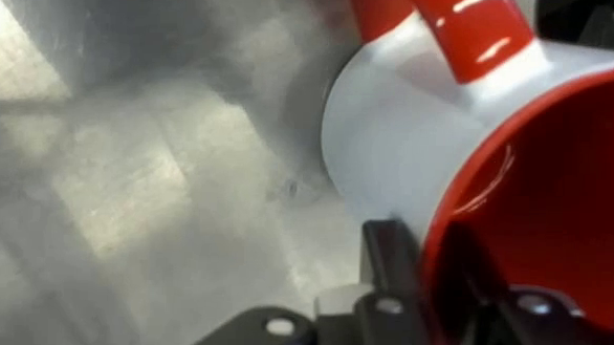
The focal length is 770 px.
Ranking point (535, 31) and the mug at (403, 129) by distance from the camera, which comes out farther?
Point (535, 31).
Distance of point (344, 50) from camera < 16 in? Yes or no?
Yes.
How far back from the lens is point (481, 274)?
About 14.2 cm.
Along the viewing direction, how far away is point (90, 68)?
About 24.0 cm.
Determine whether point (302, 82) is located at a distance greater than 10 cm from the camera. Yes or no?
Yes.
